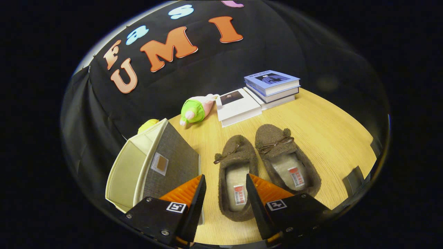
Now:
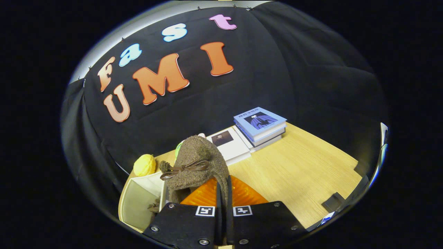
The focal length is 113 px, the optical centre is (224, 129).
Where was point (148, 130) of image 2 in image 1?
[156, 97]
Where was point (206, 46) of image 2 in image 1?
[214, 19]
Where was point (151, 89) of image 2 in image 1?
[159, 57]
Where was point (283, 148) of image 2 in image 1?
[297, 108]
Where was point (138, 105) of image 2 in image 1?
[146, 74]
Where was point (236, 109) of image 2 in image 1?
[247, 72]
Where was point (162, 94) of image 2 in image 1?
[170, 60]
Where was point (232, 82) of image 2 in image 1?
[242, 48]
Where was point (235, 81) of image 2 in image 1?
[245, 48]
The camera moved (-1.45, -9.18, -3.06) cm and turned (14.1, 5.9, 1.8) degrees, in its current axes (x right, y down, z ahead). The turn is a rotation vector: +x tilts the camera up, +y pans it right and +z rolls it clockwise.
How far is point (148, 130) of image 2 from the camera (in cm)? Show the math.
Match in image 1: (156, 97)
Lens distortion: too large to triangulate
Depth by eye: about 71.2 cm
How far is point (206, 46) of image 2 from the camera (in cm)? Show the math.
Match in image 1: (214, 19)
Lens distortion: too large to triangulate
Depth by eye: about 58.6 cm
